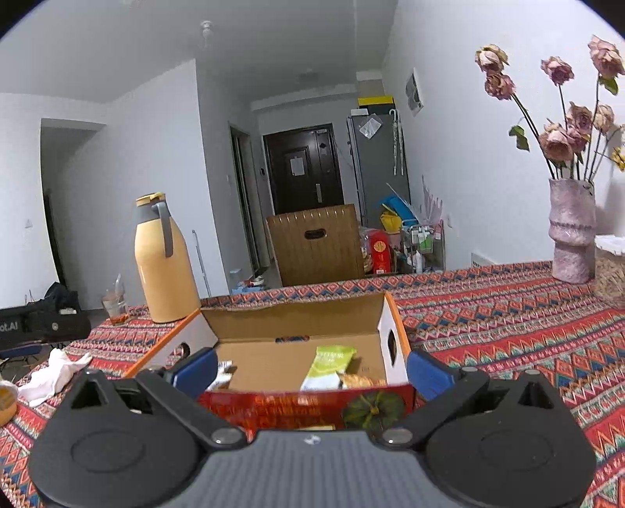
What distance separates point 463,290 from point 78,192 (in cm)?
414.3

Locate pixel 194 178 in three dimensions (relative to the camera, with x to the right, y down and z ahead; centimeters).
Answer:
(-117.6, -102.3, 256.9)

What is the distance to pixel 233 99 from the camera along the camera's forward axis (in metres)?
3.226

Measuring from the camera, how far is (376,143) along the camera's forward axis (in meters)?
2.716

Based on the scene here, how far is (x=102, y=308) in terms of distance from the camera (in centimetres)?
318.5

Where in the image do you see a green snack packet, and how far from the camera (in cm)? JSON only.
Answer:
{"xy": [332, 362], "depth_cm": 35.8}

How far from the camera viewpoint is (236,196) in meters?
3.312

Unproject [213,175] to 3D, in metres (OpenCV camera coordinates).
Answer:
(-1.019, -1.088, 2.710)

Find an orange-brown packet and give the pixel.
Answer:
[361,380]

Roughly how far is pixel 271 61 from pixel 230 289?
2.726 metres

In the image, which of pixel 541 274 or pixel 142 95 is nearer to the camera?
pixel 541 274

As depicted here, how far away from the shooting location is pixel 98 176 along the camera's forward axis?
2.613 meters

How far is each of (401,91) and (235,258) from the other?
2.467m

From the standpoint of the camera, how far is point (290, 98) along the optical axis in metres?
3.833

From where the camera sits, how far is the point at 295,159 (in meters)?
4.516

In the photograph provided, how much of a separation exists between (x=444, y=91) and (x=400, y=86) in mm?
1157

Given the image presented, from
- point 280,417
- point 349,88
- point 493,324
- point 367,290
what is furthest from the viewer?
point 349,88

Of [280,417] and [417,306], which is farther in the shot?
[417,306]

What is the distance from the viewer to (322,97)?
3845mm
